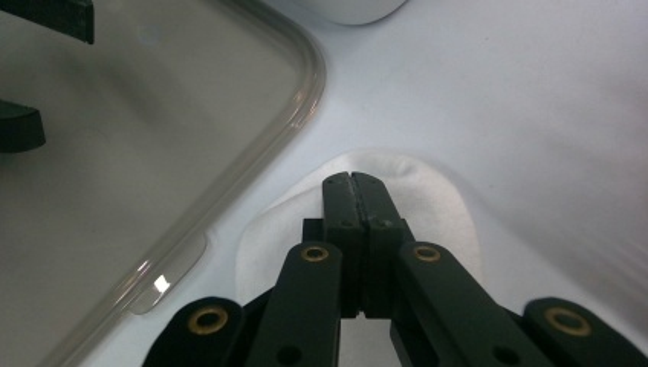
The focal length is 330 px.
[request] Tell me the distance from the viewpoint to the flat white sock at column 433, row 207.
[reply] about 10.0 centimeters
[request] Depth comparison between the point at column 29, row 303 and the point at column 23, row 55: which is farther?
[reply] the point at column 23, row 55
[request] depth of the point at column 616, row 75
[reply] about 12.3 centimeters
[request] Determine whether the point at column 83, row 245 is located at a distance greater than 6.6 centimeters from the camera. Write 1 for yes and 0 for no.
[reply] 1
